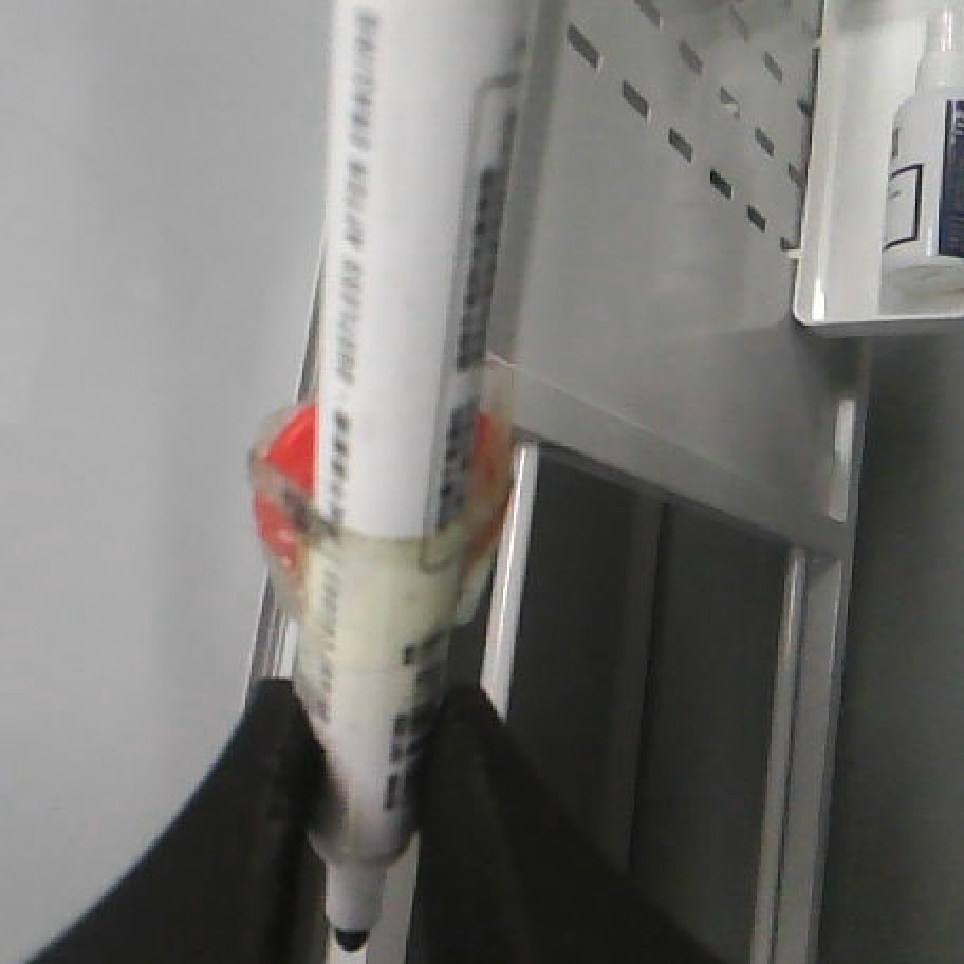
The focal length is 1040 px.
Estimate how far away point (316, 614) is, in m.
0.108
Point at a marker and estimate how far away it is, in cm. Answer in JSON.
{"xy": [425, 72], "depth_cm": 7.9}
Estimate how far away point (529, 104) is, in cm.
35.3
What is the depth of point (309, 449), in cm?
11.2
